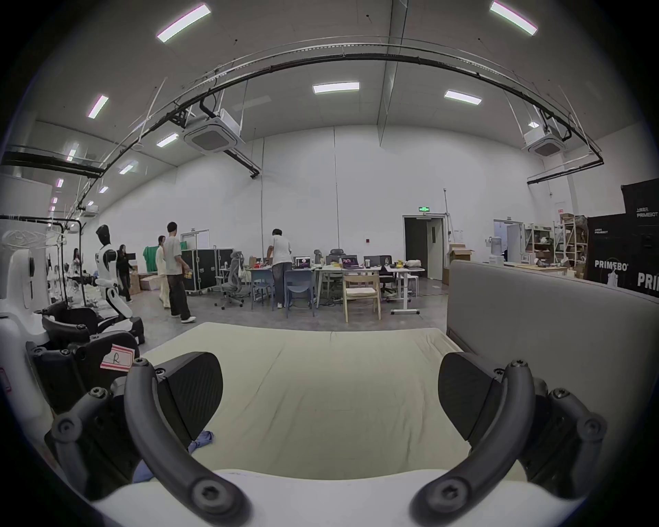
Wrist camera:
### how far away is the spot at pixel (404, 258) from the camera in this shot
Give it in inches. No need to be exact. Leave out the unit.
229

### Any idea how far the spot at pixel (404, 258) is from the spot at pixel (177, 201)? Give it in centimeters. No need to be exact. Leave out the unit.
943

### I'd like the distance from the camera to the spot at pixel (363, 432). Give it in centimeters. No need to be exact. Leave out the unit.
48

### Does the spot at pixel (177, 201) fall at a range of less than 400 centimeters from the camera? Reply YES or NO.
NO

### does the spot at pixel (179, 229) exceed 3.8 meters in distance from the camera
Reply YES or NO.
YES

